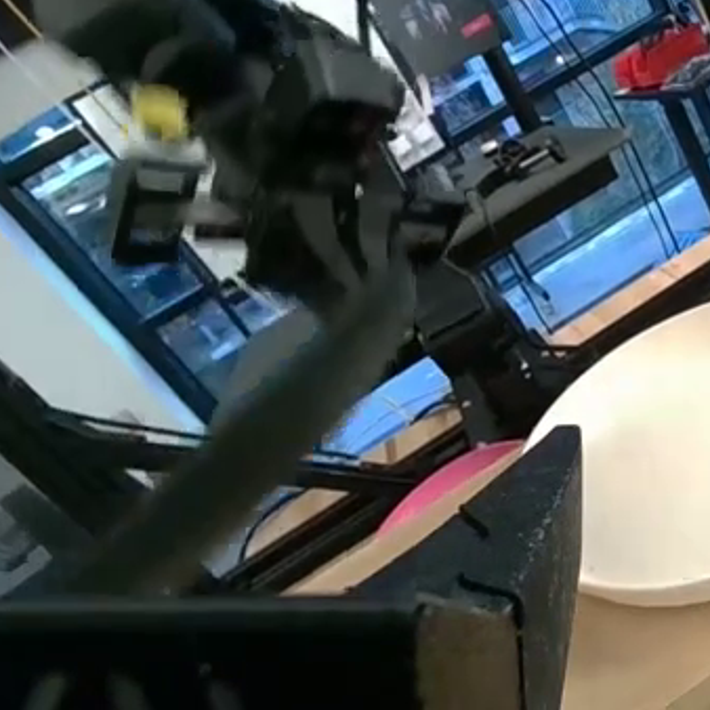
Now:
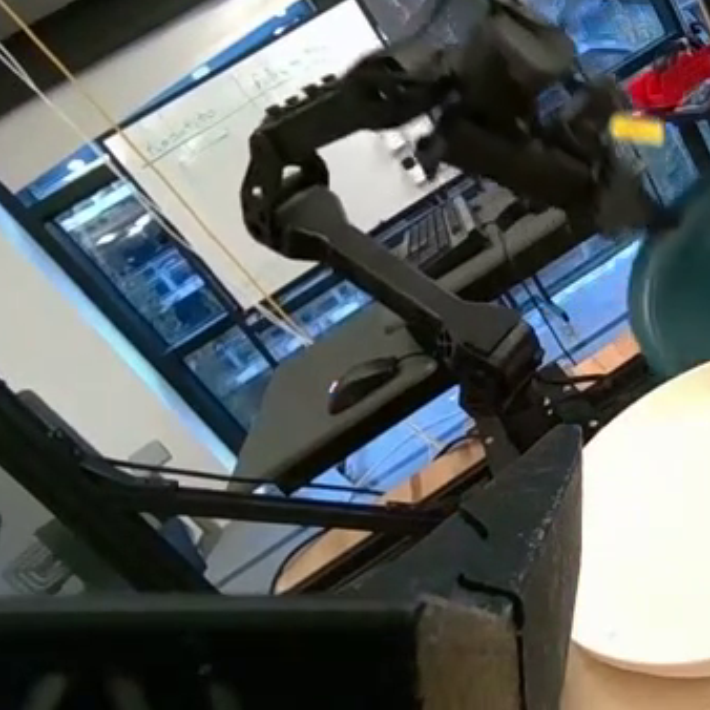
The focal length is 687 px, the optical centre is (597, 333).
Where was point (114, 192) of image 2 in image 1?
[85, 160]
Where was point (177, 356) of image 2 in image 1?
[150, 326]
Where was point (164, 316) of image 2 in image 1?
[138, 288]
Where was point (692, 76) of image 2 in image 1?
[678, 55]
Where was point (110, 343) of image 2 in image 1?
[79, 312]
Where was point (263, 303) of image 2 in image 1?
[239, 275]
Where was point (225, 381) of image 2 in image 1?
[199, 353]
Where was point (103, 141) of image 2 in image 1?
[73, 103]
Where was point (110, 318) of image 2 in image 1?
[79, 286]
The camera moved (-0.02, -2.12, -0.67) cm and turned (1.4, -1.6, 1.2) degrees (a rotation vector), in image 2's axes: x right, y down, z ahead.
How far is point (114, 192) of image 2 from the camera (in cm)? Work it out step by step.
In image 1: (85, 160)
Lens distortion: too large to triangulate
Depth by eye ≈ 311.9 cm
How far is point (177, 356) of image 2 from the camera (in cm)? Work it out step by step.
In image 1: (150, 326)
Lens distortion: small
With the camera's turn undone = (150, 326) rotated by (-1.4, 1.6, -1.2) degrees = (177, 352)
Parallax in y = 352 − 356 = -4 px, too small to triangulate
Depth by eye ≈ 334.5 cm
